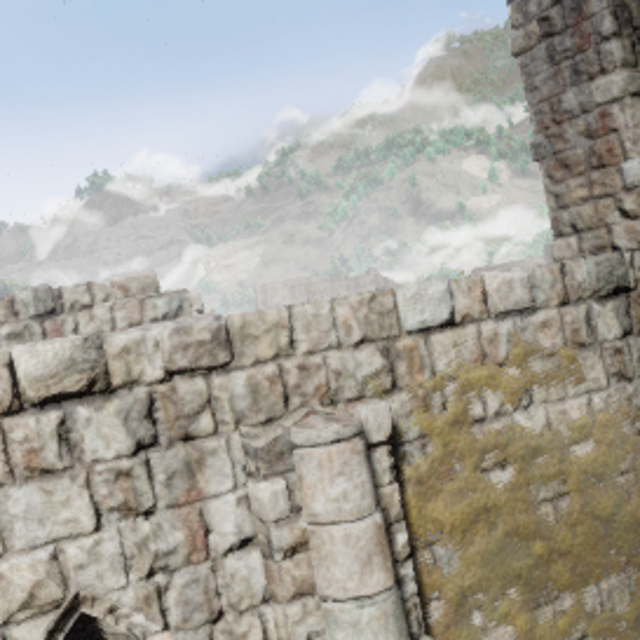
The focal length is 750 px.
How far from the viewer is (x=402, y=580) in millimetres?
6433

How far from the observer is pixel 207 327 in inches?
231

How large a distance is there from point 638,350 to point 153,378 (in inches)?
226

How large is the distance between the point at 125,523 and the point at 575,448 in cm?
486

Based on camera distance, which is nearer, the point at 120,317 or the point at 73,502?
the point at 73,502

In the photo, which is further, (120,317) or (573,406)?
(120,317)

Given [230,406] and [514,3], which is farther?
[514,3]

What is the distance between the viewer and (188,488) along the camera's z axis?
18.7ft

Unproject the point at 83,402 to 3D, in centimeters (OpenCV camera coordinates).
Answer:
(-175, 61, 531)

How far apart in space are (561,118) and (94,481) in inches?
278

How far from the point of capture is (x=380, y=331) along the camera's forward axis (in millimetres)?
6862

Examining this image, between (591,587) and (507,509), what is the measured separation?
4.75ft

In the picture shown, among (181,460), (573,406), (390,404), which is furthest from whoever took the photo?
(573,406)

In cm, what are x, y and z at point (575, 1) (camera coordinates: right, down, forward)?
(284, -361, 899)

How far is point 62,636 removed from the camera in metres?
5.12

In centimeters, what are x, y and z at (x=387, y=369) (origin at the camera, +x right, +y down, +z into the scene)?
(57, 45, 686)

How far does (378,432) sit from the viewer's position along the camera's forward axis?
252 inches

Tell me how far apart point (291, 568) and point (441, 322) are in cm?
270

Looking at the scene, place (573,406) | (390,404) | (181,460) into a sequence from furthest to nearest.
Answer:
(573,406) → (390,404) → (181,460)

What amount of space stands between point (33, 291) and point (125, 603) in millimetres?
4943

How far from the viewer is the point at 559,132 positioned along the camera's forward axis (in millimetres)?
9469

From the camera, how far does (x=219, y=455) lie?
19.3 ft

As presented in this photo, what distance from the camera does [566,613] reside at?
776 centimetres
